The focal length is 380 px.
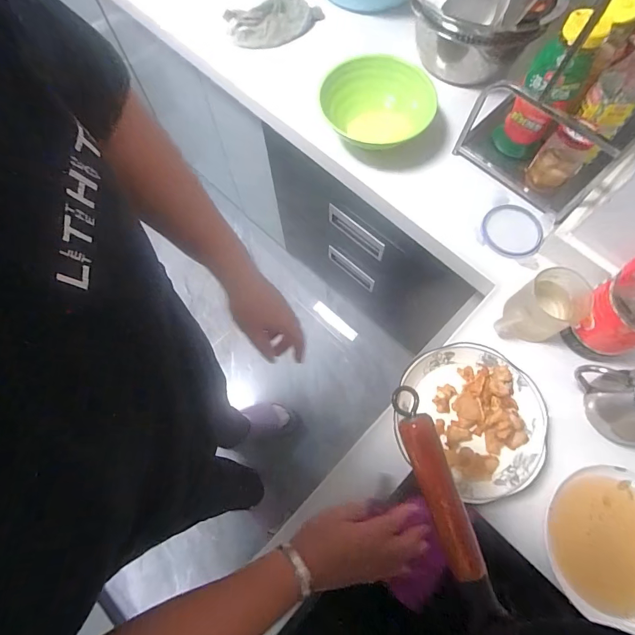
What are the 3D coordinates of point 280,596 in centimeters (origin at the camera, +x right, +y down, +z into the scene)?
(-3.6, 27.6, 38.3)

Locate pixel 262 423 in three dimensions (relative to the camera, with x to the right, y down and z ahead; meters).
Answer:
(-0.179, 0.352, 1.278)

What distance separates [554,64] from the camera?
506 millimetres

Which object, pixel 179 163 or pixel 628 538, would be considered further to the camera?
pixel 628 538

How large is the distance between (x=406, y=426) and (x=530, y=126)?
54.7 centimetres

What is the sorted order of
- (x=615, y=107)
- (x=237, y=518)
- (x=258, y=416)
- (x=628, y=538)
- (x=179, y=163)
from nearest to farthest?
(x=179, y=163), (x=628, y=538), (x=615, y=107), (x=237, y=518), (x=258, y=416)

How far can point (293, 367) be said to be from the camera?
4.715ft

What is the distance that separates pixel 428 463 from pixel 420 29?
0.744m

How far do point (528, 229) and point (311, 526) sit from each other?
0.555 metres

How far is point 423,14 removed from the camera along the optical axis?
0.650 m

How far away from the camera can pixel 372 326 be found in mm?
1429

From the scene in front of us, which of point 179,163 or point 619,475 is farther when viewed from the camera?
point 619,475

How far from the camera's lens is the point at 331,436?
130.8 centimetres

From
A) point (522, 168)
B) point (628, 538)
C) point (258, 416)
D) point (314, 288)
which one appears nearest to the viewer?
point (628, 538)

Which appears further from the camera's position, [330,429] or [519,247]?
[330,429]

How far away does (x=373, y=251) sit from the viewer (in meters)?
0.922

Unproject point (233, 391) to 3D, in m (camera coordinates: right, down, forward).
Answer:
(-0.304, 0.268, 1.398)

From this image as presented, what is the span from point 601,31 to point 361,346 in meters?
1.080

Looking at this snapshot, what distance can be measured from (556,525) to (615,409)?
168 millimetres

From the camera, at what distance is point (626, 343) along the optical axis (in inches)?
18.86

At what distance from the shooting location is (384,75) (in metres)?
0.671

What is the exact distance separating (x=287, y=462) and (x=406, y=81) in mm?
1112

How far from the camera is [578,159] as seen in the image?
576mm
